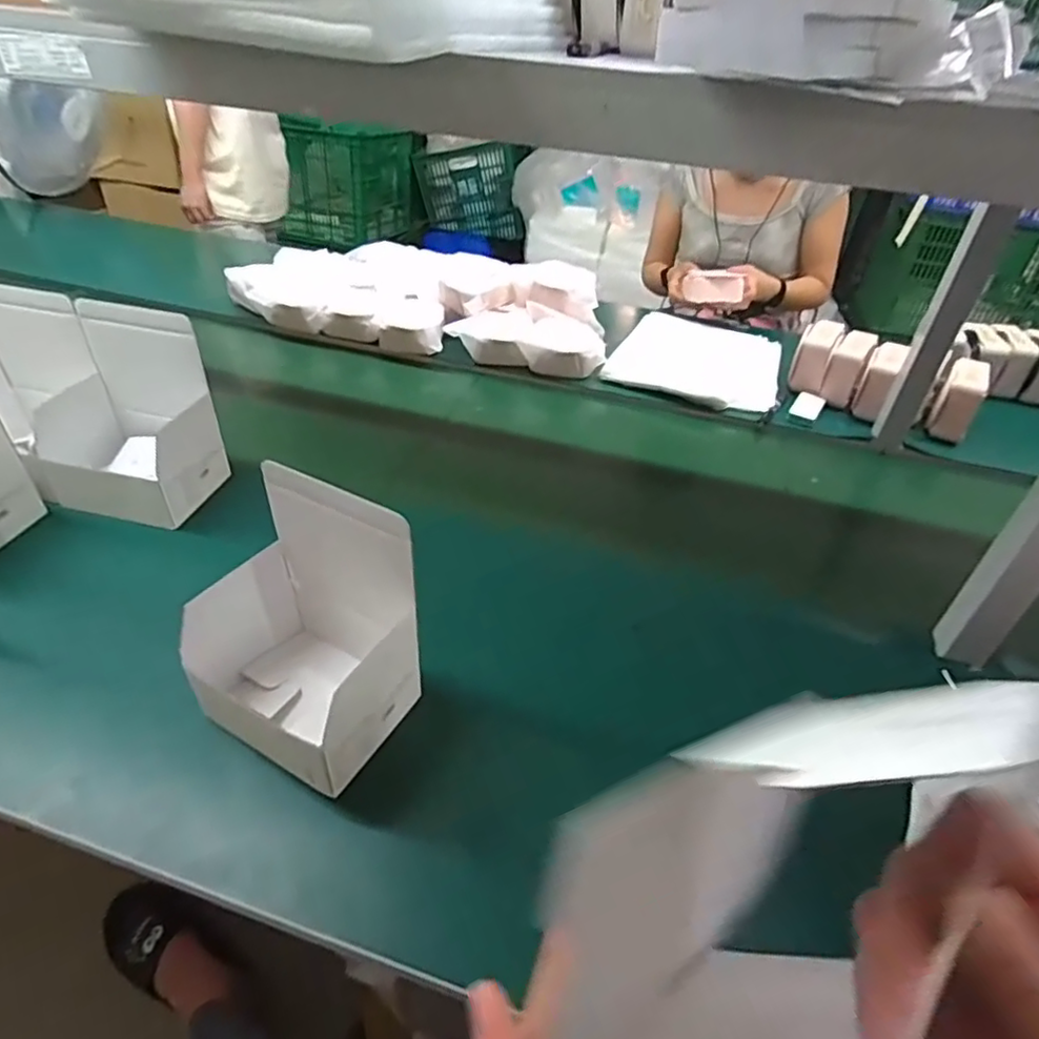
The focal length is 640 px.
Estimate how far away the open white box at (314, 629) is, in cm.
49.8
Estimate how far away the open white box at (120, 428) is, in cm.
70.5
